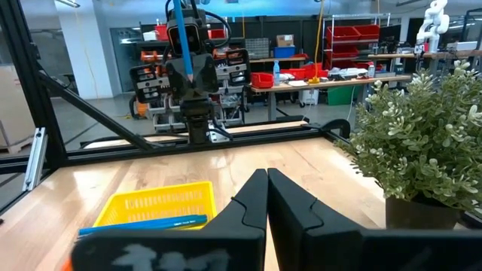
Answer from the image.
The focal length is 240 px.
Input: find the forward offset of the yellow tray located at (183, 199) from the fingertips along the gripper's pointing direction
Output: 228 mm ahead.
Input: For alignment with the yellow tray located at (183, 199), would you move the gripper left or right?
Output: For the yellow tray located at (183, 199), it's left.
